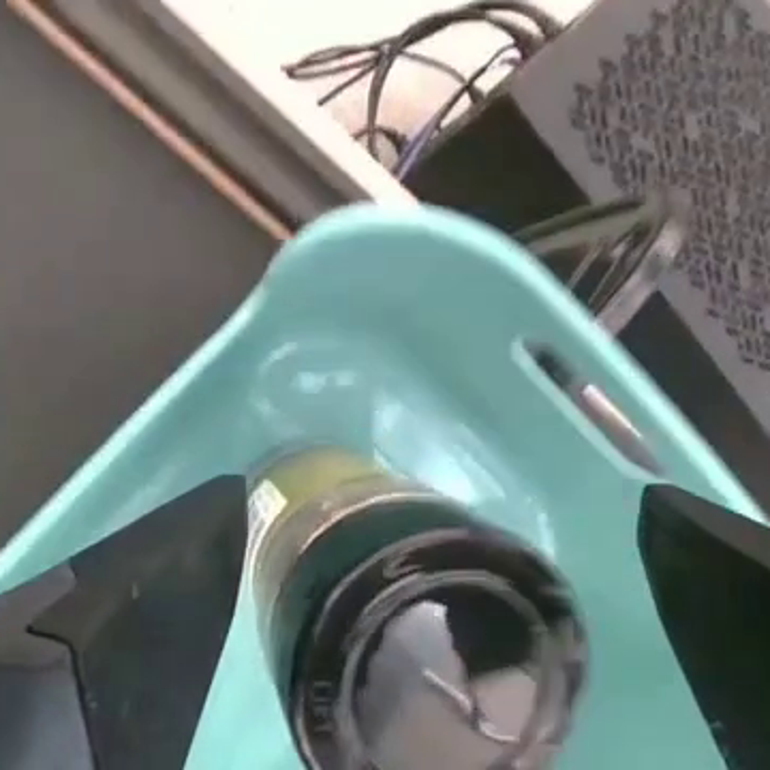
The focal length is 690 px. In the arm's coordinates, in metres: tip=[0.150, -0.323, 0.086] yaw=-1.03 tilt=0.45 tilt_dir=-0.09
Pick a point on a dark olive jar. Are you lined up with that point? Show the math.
Dark olive jar: at (416, 599)
Spot straight below the gripper: (454, 504)
Offset right in the image ~ -0.012 m
Offset up in the image ~ -0.010 m
Image right, in the arm's axes = (cos(yaw), sin(yaw)) = (cos(-1.03), sin(-1.03)) = (0.515, -0.857)
Image up, in the arm's axes = (-sin(yaw), cos(yaw)) = (0.857, 0.515)
Move = offset right * image right + offset up * image up = -0.012 * (0.515, -0.857) + (-0.010) * (0.857, 0.515) = (-0.015, 0.005) m
Target = tip + move = (0.150, -0.323) + (-0.015, 0.005) = (0.135, -0.318) m
Distance to move = sqrt((-0.015)**2 + 0.005**2) = 0.016 m
Lined up (within 0.02 m)? 0.016 < 0.02, so yes
